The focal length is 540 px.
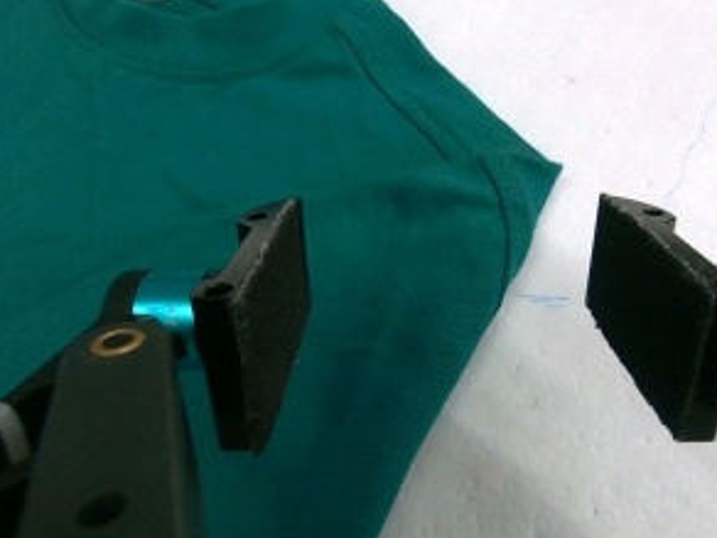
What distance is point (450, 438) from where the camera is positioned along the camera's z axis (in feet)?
0.421

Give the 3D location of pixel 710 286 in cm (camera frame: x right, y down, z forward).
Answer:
(5.0, 0.2, 7.1)

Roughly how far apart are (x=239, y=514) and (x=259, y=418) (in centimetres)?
5.5

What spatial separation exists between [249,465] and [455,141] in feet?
0.356

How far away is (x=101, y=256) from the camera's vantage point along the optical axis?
15.8 cm

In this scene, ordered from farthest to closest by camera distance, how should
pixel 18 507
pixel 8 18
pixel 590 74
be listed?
pixel 8 18 > pixel 590 74 > pixel 18 507

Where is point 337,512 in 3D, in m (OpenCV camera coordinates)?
(-0.004, 0.055, 0.121)

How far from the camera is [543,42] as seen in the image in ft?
0.606

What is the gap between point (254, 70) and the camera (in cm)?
18.5

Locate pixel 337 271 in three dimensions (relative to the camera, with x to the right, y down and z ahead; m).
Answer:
(-0.005, 0.001, 0.148)

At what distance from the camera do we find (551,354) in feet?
0.441

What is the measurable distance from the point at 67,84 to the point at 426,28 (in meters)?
0.125

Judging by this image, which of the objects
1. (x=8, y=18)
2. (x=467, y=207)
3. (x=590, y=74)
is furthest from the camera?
(x=8, y=18)

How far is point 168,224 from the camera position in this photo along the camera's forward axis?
16.1 cm

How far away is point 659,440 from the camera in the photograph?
12.2cm

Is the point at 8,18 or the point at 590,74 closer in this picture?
the point at 590,74

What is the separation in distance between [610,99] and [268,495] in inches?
6.19

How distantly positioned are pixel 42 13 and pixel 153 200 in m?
0.100

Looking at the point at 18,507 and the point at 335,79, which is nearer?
the point at 18,507

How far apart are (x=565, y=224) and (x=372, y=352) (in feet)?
0.224

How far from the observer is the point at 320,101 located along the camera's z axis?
17.6 cm

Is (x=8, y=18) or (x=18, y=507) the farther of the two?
(x=8, y=18)

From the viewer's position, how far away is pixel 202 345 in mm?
77
